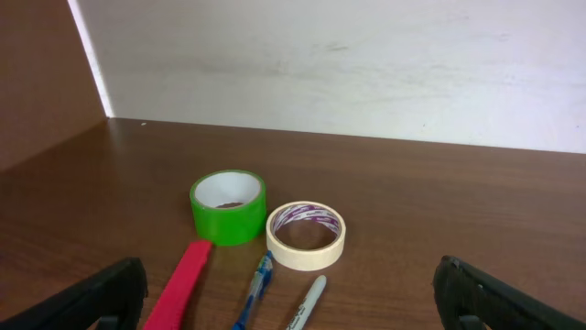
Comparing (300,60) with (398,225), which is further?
(300,60)

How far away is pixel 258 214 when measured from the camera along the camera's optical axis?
34.5cm

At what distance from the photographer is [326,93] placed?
593mm

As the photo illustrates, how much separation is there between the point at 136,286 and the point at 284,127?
57.0cm

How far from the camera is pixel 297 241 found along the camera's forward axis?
0.350 metres

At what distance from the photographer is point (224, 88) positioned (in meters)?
0.630

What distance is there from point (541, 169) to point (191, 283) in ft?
1.869

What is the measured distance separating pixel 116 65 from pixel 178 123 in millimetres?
179

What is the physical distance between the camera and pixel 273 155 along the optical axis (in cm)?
54.1

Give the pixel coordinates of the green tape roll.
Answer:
[229,205]

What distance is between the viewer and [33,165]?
0.509m

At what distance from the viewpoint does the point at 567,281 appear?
300mm

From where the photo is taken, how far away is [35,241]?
34.8 centimetres

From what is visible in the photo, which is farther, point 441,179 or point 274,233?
point 441,179

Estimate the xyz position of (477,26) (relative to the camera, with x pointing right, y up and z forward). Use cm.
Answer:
(30.8, 23.3, 49.1)

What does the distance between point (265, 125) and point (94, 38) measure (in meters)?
0.411

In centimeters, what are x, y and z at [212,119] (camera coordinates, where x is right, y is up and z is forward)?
(-18.1, 10.4, 67.0)

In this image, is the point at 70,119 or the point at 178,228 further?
the point at 70,119
